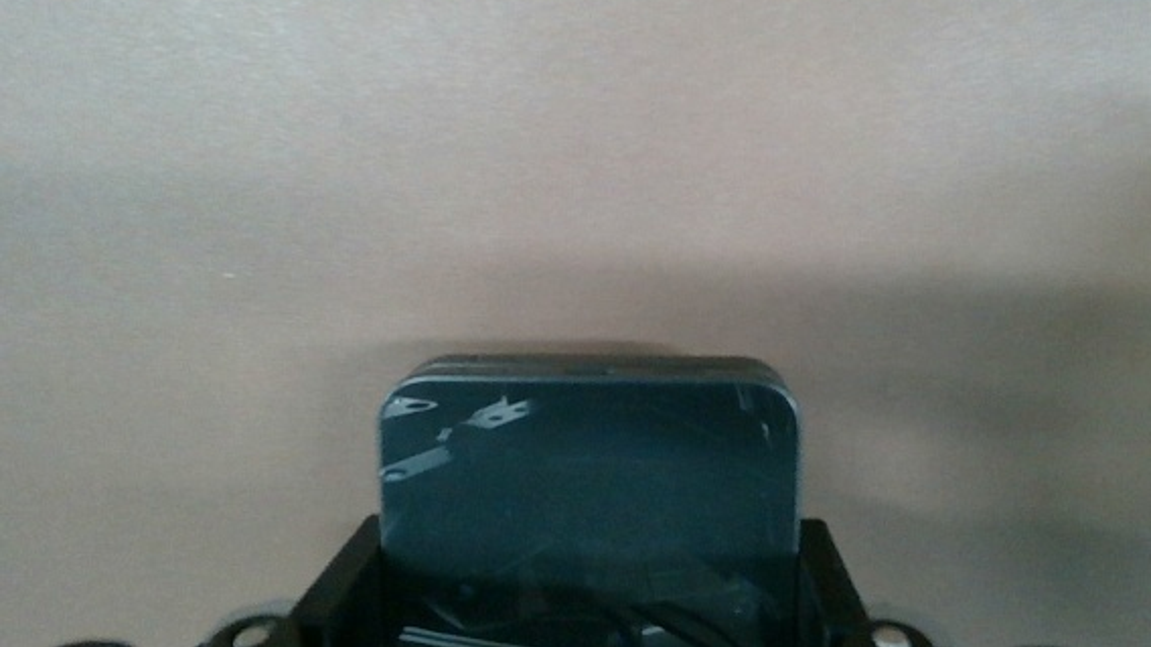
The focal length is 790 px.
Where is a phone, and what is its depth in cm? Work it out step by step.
Location: (592, 510)
Endpoints: (384, 551), (797, 551)
Apparent span = 797 - 384 = 413 px
True span ≈ 7.3 cm
Depth = focal length × true span / apparent span = 790 × 7.3 / 413 = 14.0 cm
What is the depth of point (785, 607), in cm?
13.9
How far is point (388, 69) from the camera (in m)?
0.16
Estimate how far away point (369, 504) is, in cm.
17.1
